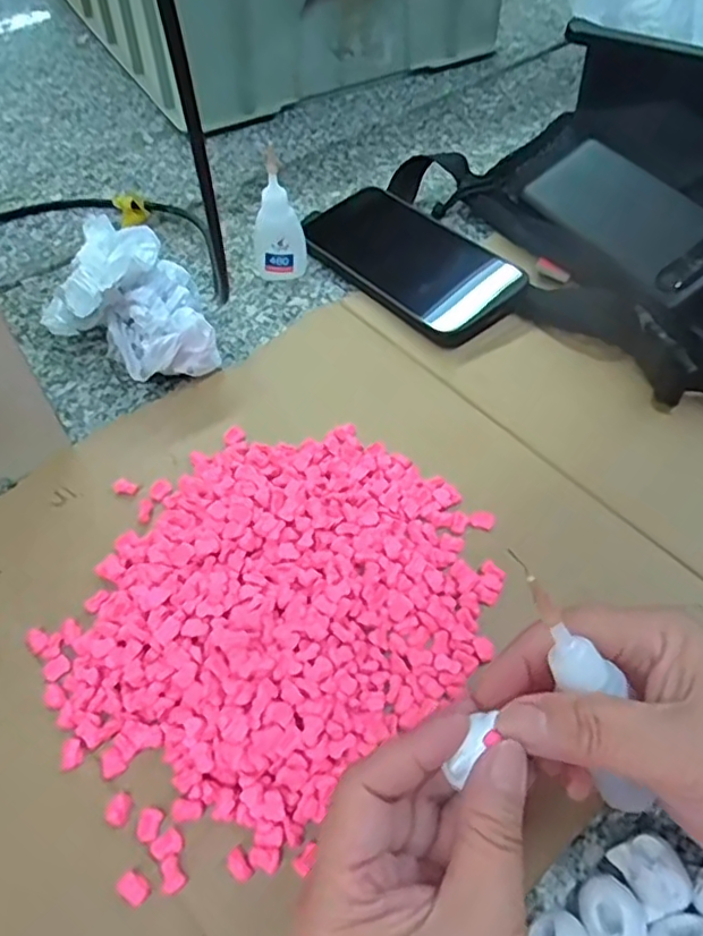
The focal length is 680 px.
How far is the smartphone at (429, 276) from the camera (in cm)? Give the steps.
Opposite edges: (331, 208), (500, 320)
Real size across the view ≈ 13.9 cm
Apparent size = sqrt((500 - 331)^2 + (320 - 208)^2) = 203 px
Distance = focal length * real size / apparent size = 680 * 13.9 / 203 = 46.6 cm
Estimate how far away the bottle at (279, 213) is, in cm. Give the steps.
Opposite edges: (269, 145), (285, 280)
Real size across the view ≈ 9.1 cm
Apparent size = sqrt((285 - 269)^2 + (280 - 145)^2) = 136 px
Distance = focal length * real size / apparent size = 680 * 9.1 / 136 = 45.5 cm
